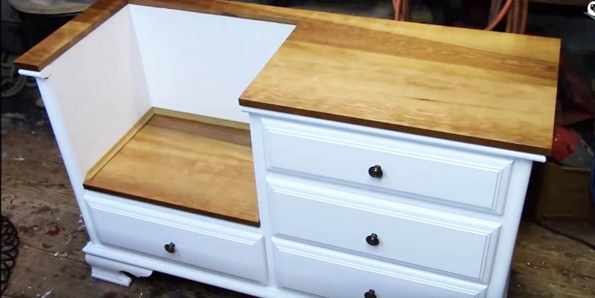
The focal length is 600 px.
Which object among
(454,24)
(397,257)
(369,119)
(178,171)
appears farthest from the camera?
(454,24)

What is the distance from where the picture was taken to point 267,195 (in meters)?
1.20

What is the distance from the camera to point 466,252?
111 centimetres

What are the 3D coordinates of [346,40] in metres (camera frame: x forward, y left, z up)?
(1.25, -0.10, 0.22)

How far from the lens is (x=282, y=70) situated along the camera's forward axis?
44.9 inches

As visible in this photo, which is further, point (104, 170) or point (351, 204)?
point (104, 170)

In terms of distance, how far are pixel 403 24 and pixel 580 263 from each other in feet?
2.65

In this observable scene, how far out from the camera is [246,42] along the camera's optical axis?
1.42 meters

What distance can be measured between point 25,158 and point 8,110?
1.17ft

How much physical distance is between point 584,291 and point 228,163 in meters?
0.93

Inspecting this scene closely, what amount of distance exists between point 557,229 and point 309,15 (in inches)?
36.0

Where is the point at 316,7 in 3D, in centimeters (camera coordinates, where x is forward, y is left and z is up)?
(169, -5, 40)

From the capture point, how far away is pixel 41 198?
6.09ft

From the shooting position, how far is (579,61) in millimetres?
1725

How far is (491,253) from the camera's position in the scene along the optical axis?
110 centimetres

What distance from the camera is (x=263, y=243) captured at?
130cm

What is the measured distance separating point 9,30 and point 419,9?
1664mm

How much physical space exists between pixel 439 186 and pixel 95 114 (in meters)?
0.80

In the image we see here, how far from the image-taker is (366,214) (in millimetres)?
1140

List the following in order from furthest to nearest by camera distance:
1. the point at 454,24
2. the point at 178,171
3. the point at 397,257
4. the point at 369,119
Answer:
the point at 454,24
the point at 178,171
the point at 397,257
the point at 369,119

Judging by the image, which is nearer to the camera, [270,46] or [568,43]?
[270,46]

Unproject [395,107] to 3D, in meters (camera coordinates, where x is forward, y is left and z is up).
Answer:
(1.02, -0.17, 0.07)
